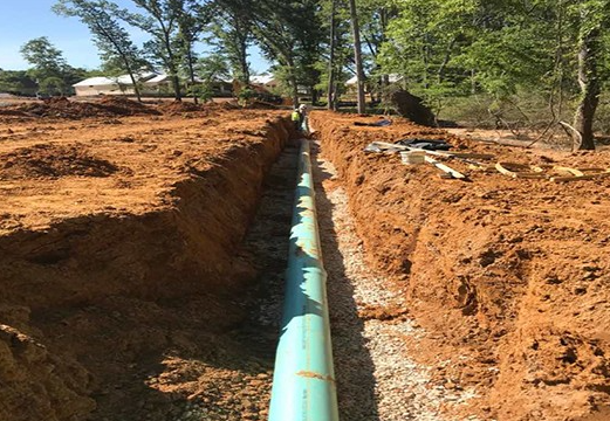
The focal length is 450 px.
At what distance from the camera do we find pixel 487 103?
25.8 metres

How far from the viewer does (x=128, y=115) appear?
91.0 ft

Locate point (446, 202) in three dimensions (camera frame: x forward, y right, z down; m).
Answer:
(6.69, 2.12, -0.11)

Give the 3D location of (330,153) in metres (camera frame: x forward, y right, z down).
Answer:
(19.35, 1.11, -2.43)

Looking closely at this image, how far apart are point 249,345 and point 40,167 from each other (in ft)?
17.1

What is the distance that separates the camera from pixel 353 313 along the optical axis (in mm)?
6487

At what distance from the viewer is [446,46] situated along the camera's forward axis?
2309cm

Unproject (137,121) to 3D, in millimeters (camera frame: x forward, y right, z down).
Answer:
(23635, -8756, -4672)

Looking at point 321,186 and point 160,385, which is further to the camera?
point 321,186

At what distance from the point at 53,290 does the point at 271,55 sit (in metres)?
53.4

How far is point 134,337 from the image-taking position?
4.66 meters

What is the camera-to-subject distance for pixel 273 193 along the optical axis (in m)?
13.3

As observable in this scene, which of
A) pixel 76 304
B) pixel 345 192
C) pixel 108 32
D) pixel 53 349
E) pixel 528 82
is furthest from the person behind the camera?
pixel 108 32

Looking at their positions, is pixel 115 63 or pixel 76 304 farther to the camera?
pixel 115 63

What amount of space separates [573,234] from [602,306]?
1.28m

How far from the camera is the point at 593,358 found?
3.42m

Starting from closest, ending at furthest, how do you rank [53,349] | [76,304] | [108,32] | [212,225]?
[53,349] < [76,304] < [212,225] < [108,32]

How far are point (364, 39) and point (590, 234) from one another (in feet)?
146

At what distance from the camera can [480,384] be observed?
4561mm

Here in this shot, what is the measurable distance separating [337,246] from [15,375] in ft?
22.1

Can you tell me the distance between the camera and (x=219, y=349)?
16.7 ft

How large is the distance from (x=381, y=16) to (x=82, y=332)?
4100cm

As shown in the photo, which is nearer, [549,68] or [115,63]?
[549,68]
